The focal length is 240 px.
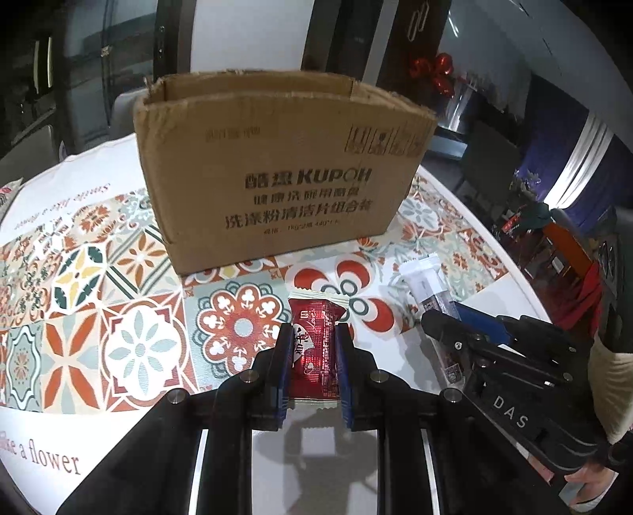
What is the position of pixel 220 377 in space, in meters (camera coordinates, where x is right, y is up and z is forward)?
(-0.068, -0.079, 0.157)

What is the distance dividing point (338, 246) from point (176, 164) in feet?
0.60

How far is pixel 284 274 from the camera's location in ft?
0.74

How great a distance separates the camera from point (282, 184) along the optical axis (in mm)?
168

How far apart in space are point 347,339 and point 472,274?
0.26 meters

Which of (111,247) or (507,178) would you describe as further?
(507,178)

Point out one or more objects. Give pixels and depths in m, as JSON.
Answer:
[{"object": "table", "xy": [467, 253], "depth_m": 0.300}, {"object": "box", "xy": [277, 178], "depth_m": 0.161}]

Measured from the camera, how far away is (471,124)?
252.7 cm

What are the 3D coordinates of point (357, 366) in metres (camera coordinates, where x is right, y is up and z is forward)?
(0.017, -0.038, 0.090)

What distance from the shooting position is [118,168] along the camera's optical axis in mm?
304

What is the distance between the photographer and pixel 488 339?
11.0 cm

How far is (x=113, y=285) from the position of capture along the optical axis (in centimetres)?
18.0

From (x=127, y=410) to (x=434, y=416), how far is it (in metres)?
0.20

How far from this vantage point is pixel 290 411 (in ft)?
0.50

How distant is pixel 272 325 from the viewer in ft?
0.63

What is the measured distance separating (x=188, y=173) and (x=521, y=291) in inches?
17.43

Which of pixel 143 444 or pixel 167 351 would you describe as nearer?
pixel 143 444

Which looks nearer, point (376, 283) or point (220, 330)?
point (220, 330)
